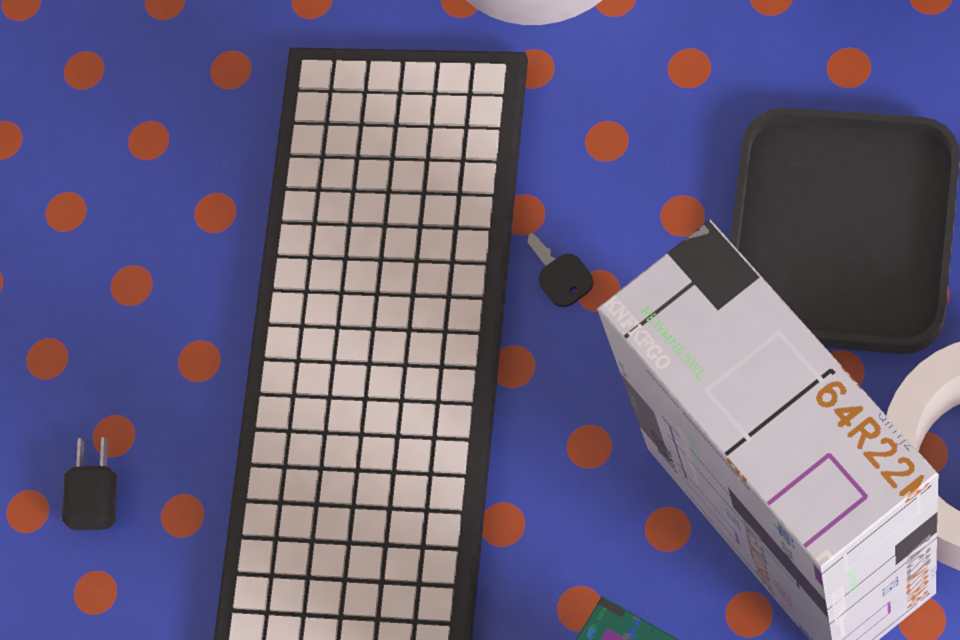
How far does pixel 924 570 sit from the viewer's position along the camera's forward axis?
119.3 cm

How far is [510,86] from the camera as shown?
136.7 centimetres

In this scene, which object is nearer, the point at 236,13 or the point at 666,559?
the point at 666,559

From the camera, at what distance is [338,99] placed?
4.519 feet

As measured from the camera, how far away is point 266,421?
1324mm

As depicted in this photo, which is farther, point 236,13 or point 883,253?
point 236,13

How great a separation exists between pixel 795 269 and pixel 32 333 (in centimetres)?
40.8

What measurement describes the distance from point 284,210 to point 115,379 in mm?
127

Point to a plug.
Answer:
(90,493)

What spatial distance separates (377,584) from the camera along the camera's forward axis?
1287 mm

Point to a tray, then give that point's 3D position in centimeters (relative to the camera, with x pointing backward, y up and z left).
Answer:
(851, 222), at (-132.3, 5.0, -19.1)

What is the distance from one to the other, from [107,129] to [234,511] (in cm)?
23.8

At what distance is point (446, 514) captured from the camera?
1293 millimetres

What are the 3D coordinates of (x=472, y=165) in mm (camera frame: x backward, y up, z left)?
(-1352, 81, 4)

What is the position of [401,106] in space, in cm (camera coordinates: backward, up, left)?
(-137.0, 11.4, 4.2)

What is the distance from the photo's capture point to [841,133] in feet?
4.395

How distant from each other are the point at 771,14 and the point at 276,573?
395 mm

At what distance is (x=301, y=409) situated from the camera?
1324 mm
